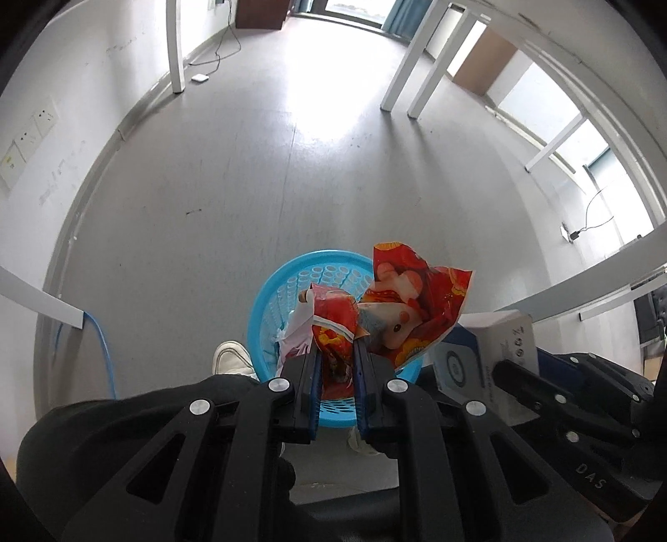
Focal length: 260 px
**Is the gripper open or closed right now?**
Mostly closed, pinching something

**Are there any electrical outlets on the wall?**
Yes

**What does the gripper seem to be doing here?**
It seems to be dropping a crumpled wrapper into a basket or picking it out.

**Distance, point (238,174) to the blue basket seen at (271,300)?**
0.523 m

